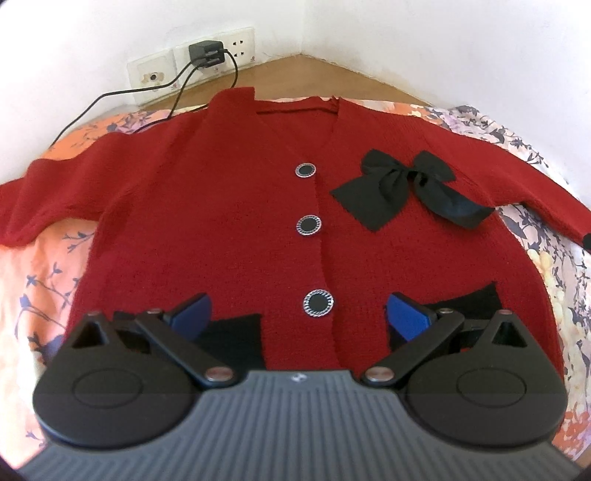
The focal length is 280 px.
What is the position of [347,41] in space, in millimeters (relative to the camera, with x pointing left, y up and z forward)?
(-105, 419, 501)

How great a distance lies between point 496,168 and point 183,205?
38.9 cm

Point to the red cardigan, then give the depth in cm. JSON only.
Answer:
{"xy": [207, 222], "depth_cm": 23.9}

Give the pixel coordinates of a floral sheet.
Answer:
[48,259]

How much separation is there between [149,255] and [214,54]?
1.173ft

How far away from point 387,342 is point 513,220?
24.5cm

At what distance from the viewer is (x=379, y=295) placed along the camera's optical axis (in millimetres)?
205

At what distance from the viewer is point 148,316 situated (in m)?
0.085

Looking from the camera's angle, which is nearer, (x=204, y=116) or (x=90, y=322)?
(x=90, y=322)

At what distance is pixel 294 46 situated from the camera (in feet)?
1.883

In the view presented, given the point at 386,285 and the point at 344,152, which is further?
the point at 344,152

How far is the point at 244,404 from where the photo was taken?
49 mm

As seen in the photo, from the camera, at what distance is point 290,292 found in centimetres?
20.3

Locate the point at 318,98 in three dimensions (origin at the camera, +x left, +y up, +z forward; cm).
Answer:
(-2.8, 20.0, 38.4)

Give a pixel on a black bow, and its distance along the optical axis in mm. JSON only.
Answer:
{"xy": [403, 185], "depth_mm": 280}

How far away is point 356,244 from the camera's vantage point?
234 mm

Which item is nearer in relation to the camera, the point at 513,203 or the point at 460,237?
the point at 460,237

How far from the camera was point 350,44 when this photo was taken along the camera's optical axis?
0.501 meters

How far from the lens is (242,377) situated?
60mm

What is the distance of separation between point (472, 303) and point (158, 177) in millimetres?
336
